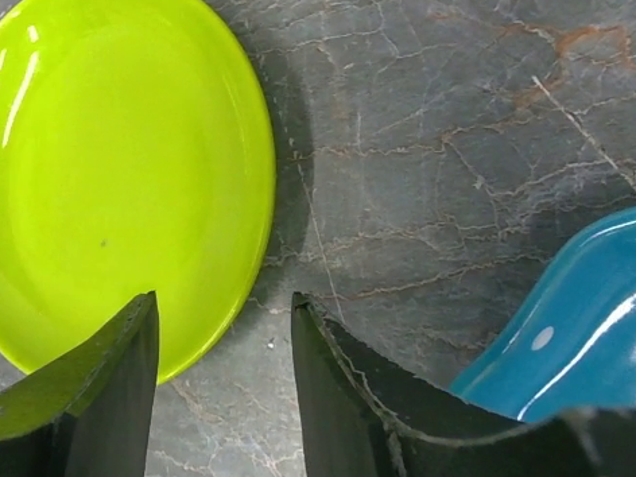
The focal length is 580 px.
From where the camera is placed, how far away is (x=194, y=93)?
0.191 metres

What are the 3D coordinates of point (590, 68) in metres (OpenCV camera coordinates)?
(0.070, -0.044, 0.163)

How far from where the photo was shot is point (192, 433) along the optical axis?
0.203 metres

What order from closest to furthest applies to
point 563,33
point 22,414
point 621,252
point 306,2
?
point 22,414 < point 621,252 < point 563,33 < point 306,2

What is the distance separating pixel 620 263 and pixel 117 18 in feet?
0.561

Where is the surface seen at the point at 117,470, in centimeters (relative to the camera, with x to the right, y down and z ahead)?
(-3.1, 3.6, 8.7)

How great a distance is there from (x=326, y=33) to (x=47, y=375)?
5.48 inches

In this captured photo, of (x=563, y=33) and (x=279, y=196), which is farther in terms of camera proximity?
(x=279, y=196)

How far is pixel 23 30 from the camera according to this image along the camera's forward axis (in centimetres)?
20.7

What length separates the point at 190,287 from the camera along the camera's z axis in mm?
195

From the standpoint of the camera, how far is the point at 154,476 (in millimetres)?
208

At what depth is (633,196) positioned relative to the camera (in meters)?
0.160

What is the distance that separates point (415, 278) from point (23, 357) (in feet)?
0.481

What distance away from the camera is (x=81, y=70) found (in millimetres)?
210

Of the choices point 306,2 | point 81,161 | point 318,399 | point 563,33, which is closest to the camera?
point 318,399

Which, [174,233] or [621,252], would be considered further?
[174,233]

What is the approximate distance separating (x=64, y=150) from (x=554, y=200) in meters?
0.170

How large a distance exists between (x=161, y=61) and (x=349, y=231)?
0.087m

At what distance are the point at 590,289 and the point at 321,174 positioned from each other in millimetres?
81

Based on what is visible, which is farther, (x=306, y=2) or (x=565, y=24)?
(x=306, y=2)

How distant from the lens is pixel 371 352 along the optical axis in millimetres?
105

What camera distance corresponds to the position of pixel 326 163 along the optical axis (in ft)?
0.611

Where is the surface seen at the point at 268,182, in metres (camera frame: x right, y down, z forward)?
(-0.015, -0.017, 0.176)
